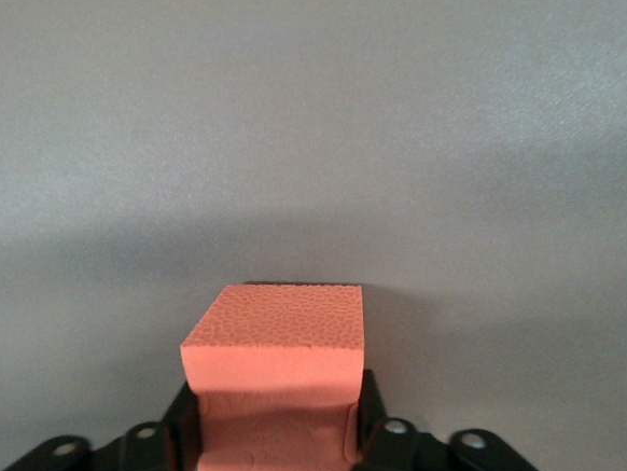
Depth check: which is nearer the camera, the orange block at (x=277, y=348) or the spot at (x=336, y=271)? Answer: the orange block at (x=277, y=348)
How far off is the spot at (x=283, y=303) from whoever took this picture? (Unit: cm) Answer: 15.3 cm
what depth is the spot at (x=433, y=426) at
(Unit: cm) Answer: 18.2 cm
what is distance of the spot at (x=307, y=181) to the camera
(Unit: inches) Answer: 6.9 in
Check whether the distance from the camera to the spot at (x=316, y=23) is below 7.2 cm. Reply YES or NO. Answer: NO
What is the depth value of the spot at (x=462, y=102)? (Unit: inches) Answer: 6.5 in
